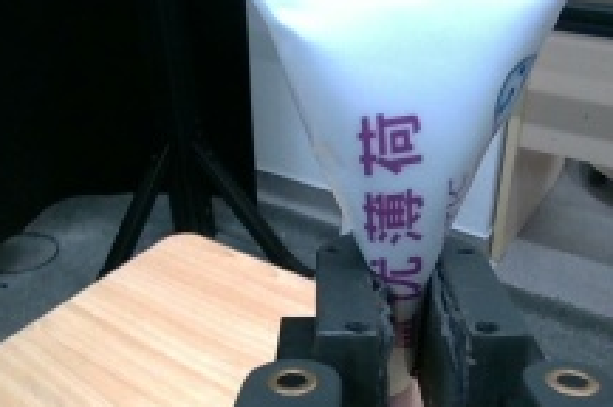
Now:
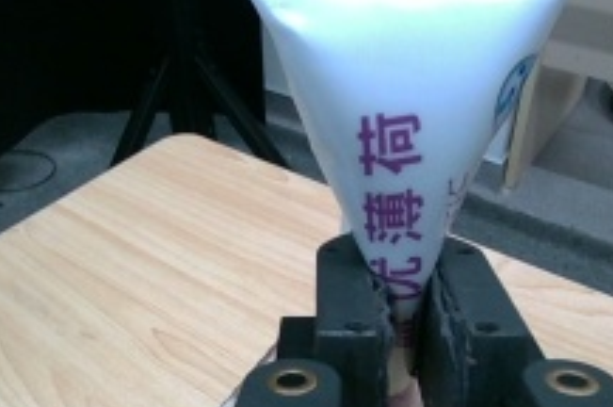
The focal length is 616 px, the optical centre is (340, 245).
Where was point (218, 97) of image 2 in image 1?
[216, 180]
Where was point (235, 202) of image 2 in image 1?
[230, 297]
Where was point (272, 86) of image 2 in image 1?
[262, 165]
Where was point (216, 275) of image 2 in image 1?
[212, 367]
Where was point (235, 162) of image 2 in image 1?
[229, 260]
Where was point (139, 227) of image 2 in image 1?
[144, 323]
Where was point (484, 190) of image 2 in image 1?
hidden
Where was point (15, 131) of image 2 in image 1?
[22, 215]
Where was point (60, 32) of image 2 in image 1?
[67, 123]
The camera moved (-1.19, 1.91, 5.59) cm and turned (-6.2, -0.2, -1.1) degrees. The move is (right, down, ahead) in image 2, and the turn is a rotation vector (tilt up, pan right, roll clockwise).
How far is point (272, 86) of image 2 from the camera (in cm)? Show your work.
Match in image 1: (262, 165)
Lens distortion: small
With the camera's turn undone = (262, 165) rotated by (6.2, 0.2, 1.1) degrees = (265, 95)
Shift in y = 95 − 86 = 9 px, too small to triangulate
Depth ≈ 172.2 cm
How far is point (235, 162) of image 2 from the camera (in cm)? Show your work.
Match in image 1: (229, 260)
Lens distortion: small
With the camera's turn undone = (229, 260) rotated by (6.2, 0.2, 1.1) degrees = (231, 191)
Shift in y = 191 − 162 = 29 px
Pixels from centre = 191 − 245 = -54 px
Depth = (focal length × move down − pixels from centre × move ahead) ÷ shift = (616 × 1.91 − (-54) × 5.59) ÷ 29 = (1176.56 − (-301.86)) ÷ 29 = 1478.42 ÷ 29 = 51.0 cm
